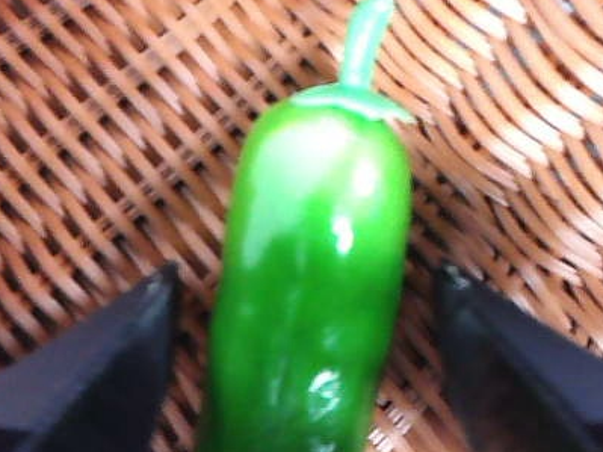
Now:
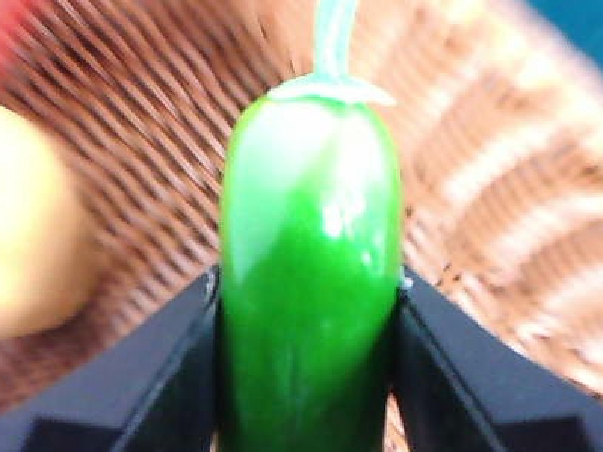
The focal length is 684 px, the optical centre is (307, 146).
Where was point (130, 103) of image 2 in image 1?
[38, 30]
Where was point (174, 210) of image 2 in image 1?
[104, 183]
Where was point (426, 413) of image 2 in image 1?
on the gripper
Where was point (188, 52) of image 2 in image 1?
out of view
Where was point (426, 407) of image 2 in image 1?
on the gripper
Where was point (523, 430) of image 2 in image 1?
on the gripper
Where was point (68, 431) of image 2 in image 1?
on the gripper
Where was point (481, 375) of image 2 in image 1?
on the gripper
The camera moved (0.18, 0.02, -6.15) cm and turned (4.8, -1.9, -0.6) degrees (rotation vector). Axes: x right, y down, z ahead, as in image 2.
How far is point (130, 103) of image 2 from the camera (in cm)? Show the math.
In image 1: (38, 30)
Lens distortion: small
Without the rotation = (38, 30) rotated by (-4.8, 1.9, 0.6) degrees = (67, 87)
Shift in x = 67 − 130 = -63 px
Pixels from centre = 67 − 307 = -240 px
Depth = (focal length × move right − pixels from centre × move ahead) ÷ shift = (684 × 0.18 − (-240) × (-6.15)) ÷ (-63) = (123.12 − 1476) ÷ (-63) = -1352.88 ÷ (-63) = 21.5 cm
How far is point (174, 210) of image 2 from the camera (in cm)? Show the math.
In image 1: (104, 183)
Lens distortion: small
Without the rotation = (104, 183) rotated by (-4.8, 1.9, 0.6) degrees = (126, 238)
Shift in x = 126 − 174 = -48 px
Pixels from centre = 126 − 307 = -181 px
Depth = (focal length × move right − pixels from centre × move ahead) ÷ shift = (684 × 0.18 − (-181) × (-6.15)) ÷ (-48) = (123.12 − 1113.15) ÷ (-48) = -990.03 ÷ (-48) = 20.6 cm
